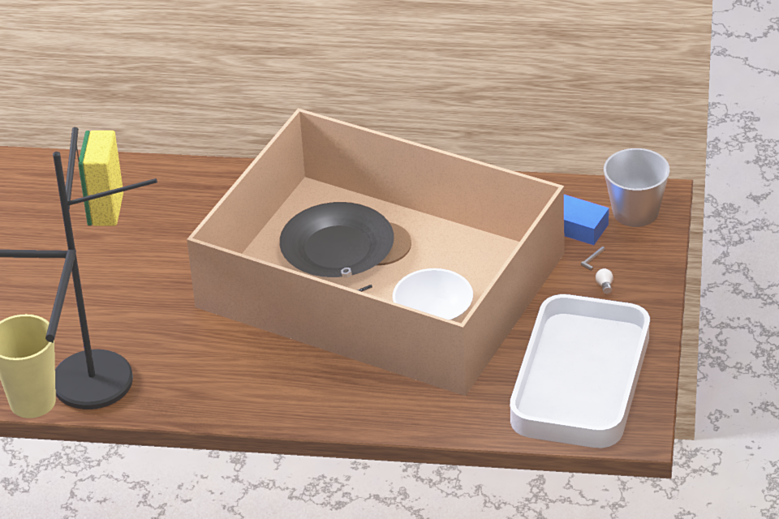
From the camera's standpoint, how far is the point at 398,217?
149.00 inches

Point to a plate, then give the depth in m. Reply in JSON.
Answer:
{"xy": [336, 239], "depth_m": 3.744}

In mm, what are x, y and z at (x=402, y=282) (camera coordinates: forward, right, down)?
(3637, 17, 30)

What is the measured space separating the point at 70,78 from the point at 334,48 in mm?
428

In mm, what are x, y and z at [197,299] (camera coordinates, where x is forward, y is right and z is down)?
(3658, -254, 53)

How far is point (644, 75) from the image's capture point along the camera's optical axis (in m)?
4.142

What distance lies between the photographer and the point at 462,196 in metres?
3.734

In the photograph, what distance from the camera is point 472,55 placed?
415.8 centimetres

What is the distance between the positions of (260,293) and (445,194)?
319 mm

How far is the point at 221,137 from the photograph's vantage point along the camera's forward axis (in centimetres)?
432.9

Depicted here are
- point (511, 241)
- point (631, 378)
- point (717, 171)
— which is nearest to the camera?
point (631, 378)

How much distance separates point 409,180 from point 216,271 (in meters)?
0.324

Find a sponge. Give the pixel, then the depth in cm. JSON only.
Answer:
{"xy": [101, 177], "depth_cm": 348.7}

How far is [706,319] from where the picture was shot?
4.857 m

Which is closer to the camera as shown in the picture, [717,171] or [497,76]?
[497,76]

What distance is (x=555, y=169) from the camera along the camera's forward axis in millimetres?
4284

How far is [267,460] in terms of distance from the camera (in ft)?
15.243

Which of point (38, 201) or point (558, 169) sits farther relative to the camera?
point (558, 169)

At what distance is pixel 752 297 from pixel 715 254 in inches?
5.13
